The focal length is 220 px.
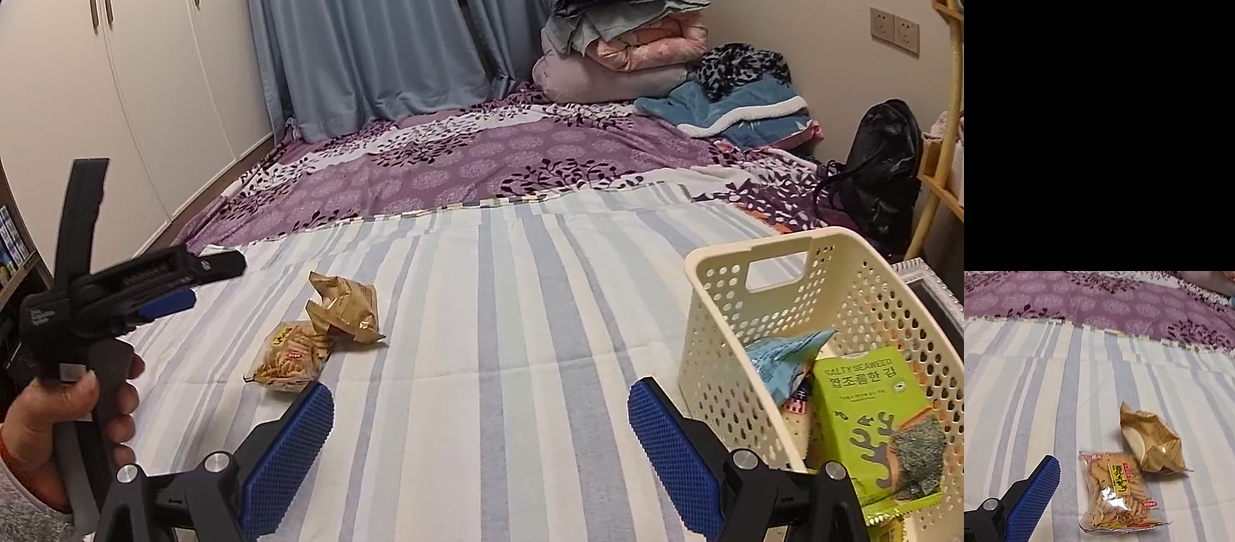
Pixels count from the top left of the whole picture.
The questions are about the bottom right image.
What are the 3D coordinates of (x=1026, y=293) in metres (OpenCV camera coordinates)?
(-0.266, -0.371, 0.658)

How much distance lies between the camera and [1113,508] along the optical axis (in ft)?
0.59

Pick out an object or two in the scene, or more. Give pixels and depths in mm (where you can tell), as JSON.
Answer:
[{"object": "crumpled gold pack", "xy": [1153, 441], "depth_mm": 228}, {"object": "purple floral cover", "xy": [1077, 293], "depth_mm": 702}, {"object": "clear cracker pack", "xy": [1116, 493]}]

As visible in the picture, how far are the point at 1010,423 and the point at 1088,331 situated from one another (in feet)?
1.18

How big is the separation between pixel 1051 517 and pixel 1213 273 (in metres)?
1.30

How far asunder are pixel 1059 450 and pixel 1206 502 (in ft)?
0.60

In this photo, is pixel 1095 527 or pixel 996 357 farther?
pixel 996 357

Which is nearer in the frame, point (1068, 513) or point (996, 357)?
point (1068, 513)

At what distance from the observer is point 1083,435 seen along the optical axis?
10.88 inches

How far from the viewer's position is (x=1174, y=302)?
32.13 inches

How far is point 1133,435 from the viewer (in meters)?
0.24

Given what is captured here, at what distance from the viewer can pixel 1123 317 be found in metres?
0.65

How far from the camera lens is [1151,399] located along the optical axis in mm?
336

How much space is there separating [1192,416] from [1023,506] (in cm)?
29.9

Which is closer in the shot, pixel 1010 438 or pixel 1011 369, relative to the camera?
pixel 1010 438

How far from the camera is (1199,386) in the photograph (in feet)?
1.26

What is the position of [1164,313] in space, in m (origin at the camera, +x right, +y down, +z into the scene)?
(0.221, -0.332, 0.718)

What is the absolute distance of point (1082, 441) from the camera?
270 millimetres
